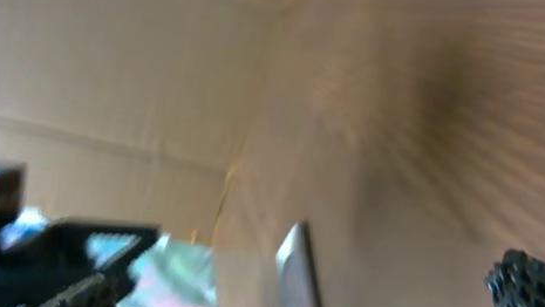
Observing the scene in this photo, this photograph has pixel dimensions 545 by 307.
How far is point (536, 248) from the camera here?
7.28 inches

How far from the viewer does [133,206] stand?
935mm

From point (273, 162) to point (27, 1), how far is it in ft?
1.836

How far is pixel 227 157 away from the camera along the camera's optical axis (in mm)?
915

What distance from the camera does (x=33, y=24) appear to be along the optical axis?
0.748 meters

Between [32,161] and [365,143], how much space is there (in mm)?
787

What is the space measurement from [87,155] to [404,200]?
774 mm

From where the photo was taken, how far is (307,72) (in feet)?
1.896

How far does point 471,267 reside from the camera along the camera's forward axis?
0.720ft

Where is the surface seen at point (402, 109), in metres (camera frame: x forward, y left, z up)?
(0.322, -0.112, 0.038)

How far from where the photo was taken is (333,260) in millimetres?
374

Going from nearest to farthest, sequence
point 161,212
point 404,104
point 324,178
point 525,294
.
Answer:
point 525,294
point 404,104
point 324,178
point 161,212

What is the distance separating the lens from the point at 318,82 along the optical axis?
52.4cm

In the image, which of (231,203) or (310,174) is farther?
(231,203)

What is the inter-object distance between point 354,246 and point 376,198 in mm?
52

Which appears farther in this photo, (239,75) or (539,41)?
(239,75)

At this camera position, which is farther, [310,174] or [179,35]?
[179,35]

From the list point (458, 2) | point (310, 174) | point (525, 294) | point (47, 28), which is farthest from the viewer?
point (47, 28)

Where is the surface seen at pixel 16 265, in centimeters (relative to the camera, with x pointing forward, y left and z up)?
(27.5, 18.1, -7.9)

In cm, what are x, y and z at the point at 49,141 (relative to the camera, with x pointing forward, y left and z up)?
(84.3, 48.1, 2.6)

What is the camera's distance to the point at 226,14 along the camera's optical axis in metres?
0.792

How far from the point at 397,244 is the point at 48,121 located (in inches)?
31.30

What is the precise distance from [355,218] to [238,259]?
39.7 centimetres
